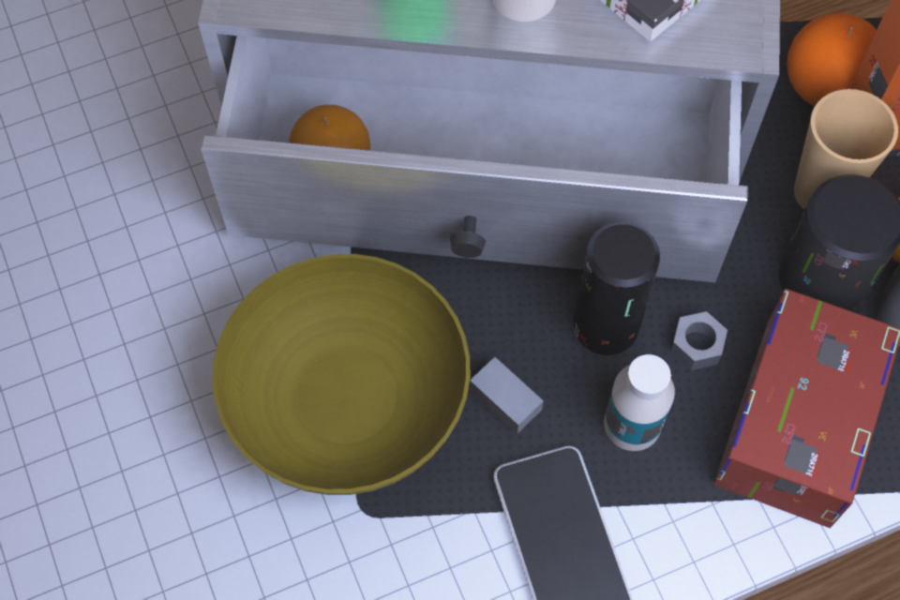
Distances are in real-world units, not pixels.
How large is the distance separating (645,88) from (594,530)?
14.82 inches

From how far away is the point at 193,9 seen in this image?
1254 mm

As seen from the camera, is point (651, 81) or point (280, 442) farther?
point (651, 81)

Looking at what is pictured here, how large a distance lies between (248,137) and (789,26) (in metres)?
0.496

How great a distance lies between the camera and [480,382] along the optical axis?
1.077 meters

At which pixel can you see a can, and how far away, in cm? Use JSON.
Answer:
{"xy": [615, 287], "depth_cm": 99.1}

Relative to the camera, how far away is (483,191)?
1.027 metres

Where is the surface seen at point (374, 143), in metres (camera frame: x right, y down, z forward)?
(-0.064, -0.133, 1.174)

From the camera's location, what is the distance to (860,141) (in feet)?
3.696

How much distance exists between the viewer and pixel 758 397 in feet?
3.349

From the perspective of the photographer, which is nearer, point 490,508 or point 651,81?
point 490,508

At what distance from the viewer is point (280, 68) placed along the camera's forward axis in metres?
1.196

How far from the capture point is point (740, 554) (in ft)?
3.410

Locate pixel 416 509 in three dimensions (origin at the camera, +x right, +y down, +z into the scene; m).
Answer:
(-0.025, 0.160, 1.054)

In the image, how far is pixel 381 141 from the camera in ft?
3.856

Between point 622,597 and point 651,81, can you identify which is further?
point 651,81

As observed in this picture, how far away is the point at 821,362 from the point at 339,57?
47.0cm

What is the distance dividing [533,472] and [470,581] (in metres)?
0.096

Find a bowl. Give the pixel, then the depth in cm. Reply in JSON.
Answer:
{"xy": [341, 374], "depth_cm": 109.7}
